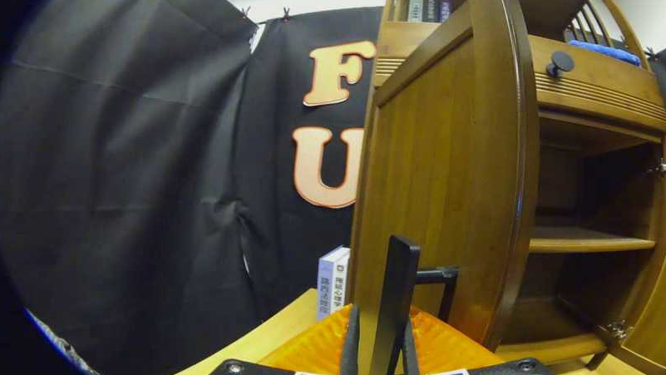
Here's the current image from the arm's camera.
Please tell me the depth of the spot at pixel (324, 228) as seen from the camera. Use a full sentence. The estimated depth of the spot at pixel (324, 228) from the camera is 45.1 centimetres.
Camera-to-spot at pixel (396, 355) range? Use a full sentence. Judging by eye, the spot at pixel (396, 355) is 10.0 centimetres from the camera.
Camera-to-spot at pixel (344, 165) range? Use a full sentence. The spot at pixel (344, 165) lies at roughly 43.3 centimetres from the camera.
What's the distance to the spot at pixel (485, 299) from the camera position? Use a full sentence. The z-distance from the camera to the spot at pixel (485, 299) is 8.9 centimetres.
Depth of the spot at pixel (300, 230) from the viewer? Use a full sentence. The spot at pixel (300, 230) has a depth from the camera of 46.6 centimetres.
Between the spot at pixel (312, 351) and the spot at pixel (318, 22), which is at greater depth? Use a full sentence. Of the two, the spot at pixel (312, 351) and the spot at pixel (318, 22), the farther is the spot at pixel (318, 22).
